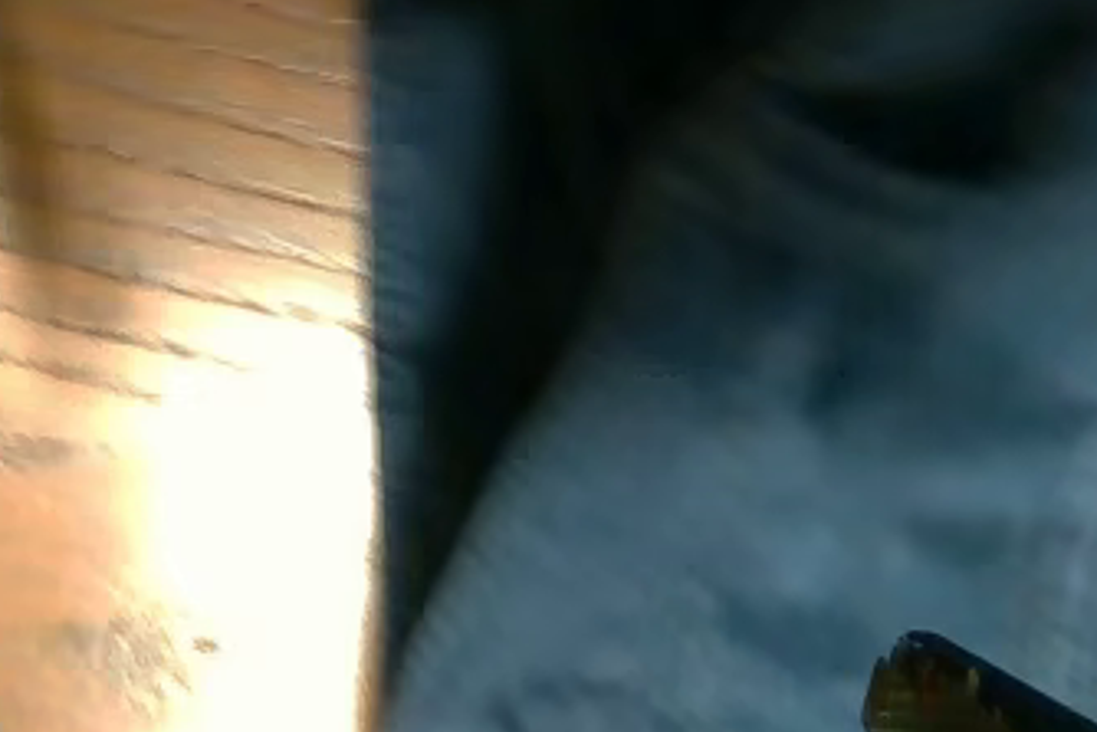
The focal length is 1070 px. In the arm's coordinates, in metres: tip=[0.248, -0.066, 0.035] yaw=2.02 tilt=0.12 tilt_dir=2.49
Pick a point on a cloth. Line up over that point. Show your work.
Cloth: pixel (924, 37)
Going straight down, the gripper lands at: (385, 439)
Gap right in the image ≈ 0.062 m
Gap up in the image ≈ 0.051 m
Image right, in the arm's axes = (cos(yaw), sin(yaw)) = (cos(2.02), sin(2.02)) = (-0.434, 0.901)
Image up, in the arm's axes = (-sin(yaw), cos(yaw)) = (-0.901, -0.434)
Move = gap right * image right + gap up * image up = 0.062 * (-0.434, 0.901) + 0.051 * (-0.901, -0.434) = (-0.073, 0.034) m
Target = tip + move = (0.248, -0.066) + (-0.073, 0.034) = (0.175, -0.032) m
Distance to move = sqrt((-0.073)^2 + 0.034^2) = 0.081 m
Lined up to begin with (within 0.02 m)? 0.081 >= 0.02, so no
